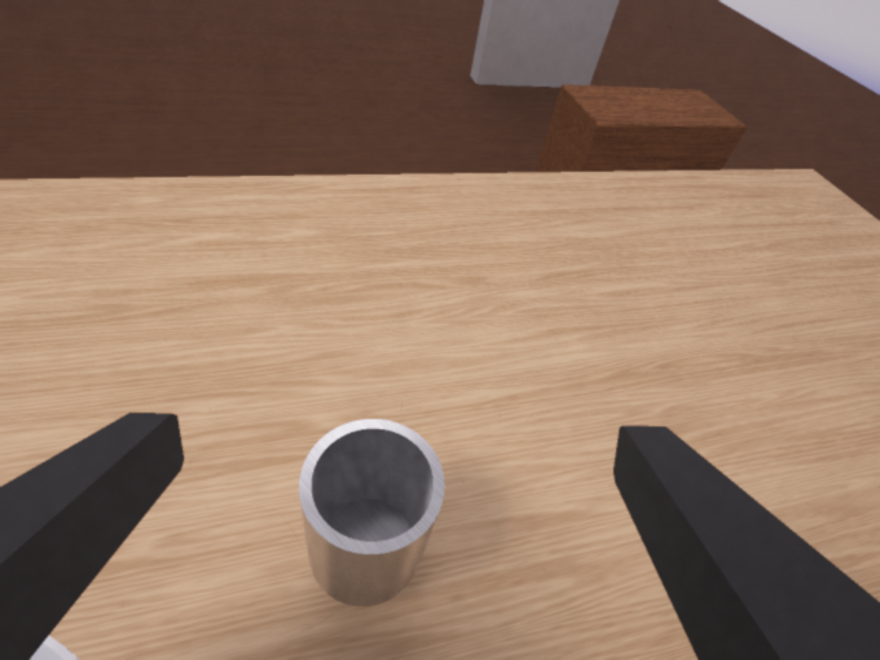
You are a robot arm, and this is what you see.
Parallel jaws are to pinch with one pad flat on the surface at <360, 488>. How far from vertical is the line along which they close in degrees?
88°
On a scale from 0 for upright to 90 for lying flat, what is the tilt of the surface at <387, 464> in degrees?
1°
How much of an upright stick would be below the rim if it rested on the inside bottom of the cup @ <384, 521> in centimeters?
5.9 centimetres
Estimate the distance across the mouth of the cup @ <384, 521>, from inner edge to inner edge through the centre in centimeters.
4.3 centimetres
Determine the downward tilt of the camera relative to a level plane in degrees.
47°
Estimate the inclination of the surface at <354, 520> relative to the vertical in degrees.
90°
